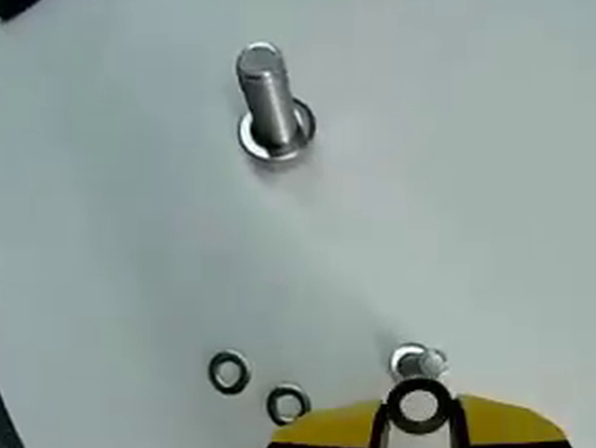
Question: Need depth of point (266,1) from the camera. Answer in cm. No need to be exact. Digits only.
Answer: 26

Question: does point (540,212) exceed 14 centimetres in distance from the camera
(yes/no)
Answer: Yes.

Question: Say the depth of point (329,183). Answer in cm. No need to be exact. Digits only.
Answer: 22

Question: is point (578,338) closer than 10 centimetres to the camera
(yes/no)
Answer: No.

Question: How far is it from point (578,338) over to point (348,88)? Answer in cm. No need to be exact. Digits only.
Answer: 18

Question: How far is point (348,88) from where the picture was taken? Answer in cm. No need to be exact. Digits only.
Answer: 23

